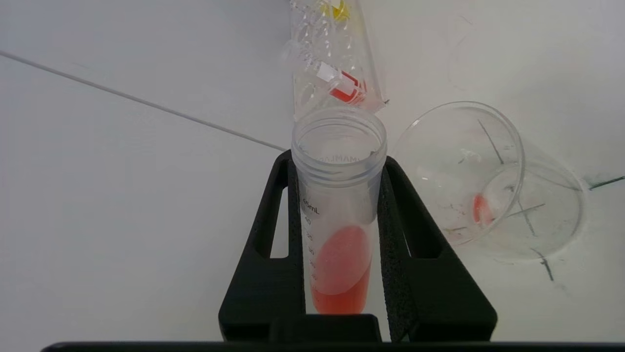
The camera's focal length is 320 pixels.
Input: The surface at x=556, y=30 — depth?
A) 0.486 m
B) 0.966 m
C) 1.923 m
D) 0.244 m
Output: D) 0.244 m
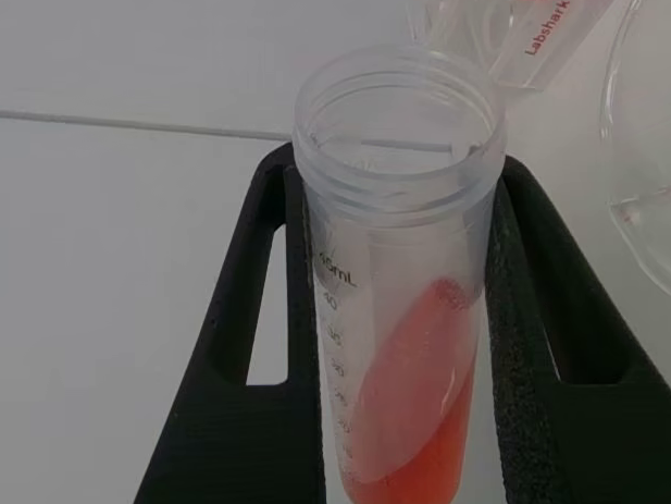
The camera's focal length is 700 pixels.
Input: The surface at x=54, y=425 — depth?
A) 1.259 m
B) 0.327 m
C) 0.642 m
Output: B) 0.327 m
